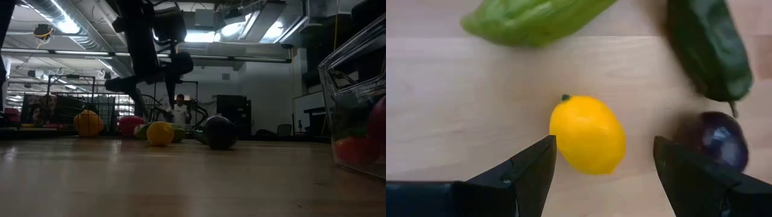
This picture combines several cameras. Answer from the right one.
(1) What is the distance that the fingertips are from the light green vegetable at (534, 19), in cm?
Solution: Roughly 7.6 cm
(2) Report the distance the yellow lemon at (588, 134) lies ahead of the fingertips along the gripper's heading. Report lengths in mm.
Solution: Roughly 21 mm
